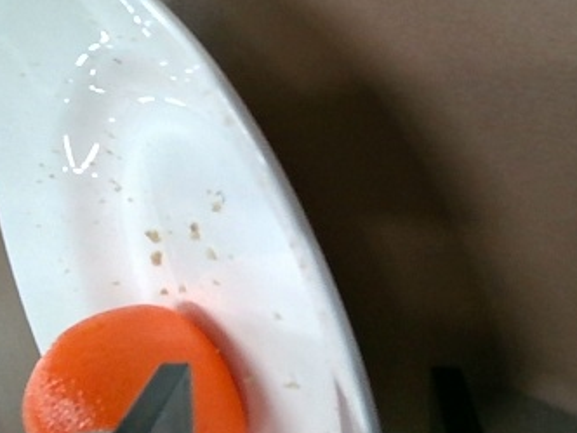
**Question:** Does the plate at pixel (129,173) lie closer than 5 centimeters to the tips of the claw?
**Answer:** no

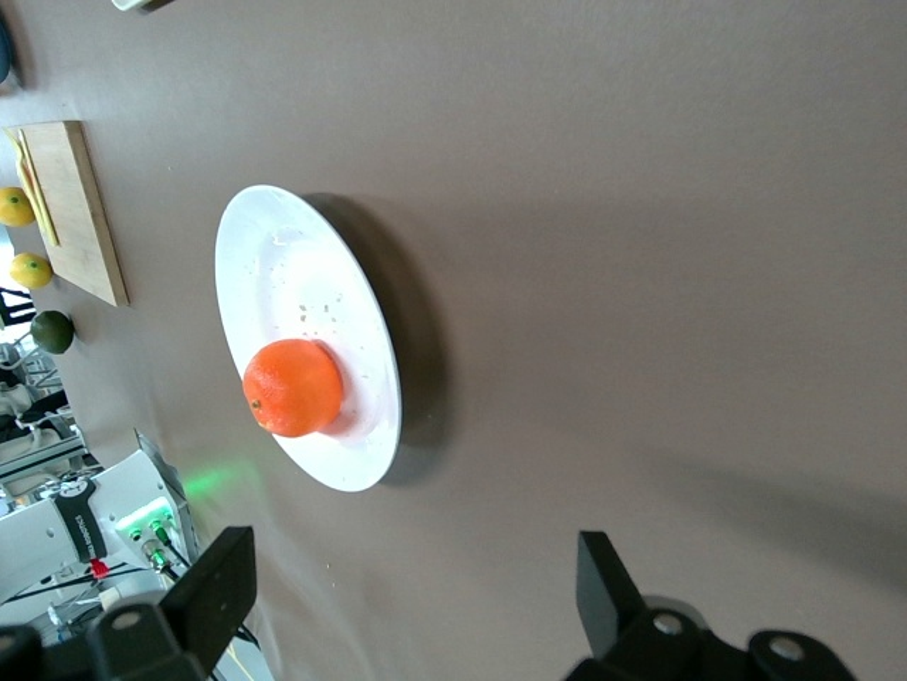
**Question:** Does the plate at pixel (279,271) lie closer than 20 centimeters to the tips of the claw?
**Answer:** no

